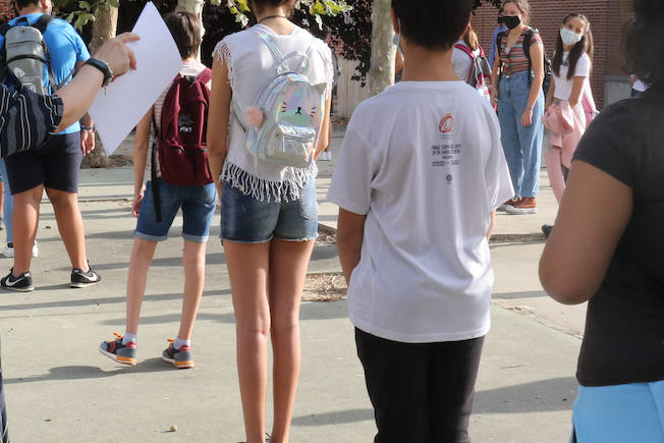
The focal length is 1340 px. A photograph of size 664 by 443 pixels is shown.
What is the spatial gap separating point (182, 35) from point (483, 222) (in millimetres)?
3148

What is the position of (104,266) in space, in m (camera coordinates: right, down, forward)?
(-1.69, 0.33, 9.87)

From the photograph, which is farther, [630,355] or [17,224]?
[17,224]

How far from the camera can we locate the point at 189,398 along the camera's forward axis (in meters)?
6.32

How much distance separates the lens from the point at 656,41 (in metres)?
2.46

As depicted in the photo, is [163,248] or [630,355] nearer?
[630,355]

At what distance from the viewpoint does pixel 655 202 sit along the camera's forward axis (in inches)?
95.5

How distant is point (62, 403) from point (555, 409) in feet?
7.54

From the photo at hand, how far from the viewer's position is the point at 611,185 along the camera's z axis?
2409mm

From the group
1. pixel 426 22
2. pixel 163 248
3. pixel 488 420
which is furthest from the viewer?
pixel 163 248

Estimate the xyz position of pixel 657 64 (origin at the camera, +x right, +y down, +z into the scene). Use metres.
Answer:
(0.58, -0.28, 2.47)

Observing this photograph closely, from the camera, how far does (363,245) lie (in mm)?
3992

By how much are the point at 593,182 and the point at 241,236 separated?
9.12ft

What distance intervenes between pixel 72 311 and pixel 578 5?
93.3 ft

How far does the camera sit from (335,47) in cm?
2963

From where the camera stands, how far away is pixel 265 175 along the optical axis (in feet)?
16.5

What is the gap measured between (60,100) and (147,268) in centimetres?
359

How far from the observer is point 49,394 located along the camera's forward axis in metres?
6.34

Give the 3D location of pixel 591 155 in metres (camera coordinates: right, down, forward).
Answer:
(0.45, -0.12, 2.42)

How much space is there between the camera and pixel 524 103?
12.7 metres

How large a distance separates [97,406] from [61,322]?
1857 millimetres

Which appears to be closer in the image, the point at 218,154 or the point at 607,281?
the point at 607,281

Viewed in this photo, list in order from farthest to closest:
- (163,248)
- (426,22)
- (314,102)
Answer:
(163,248), (314,102), (426,22)
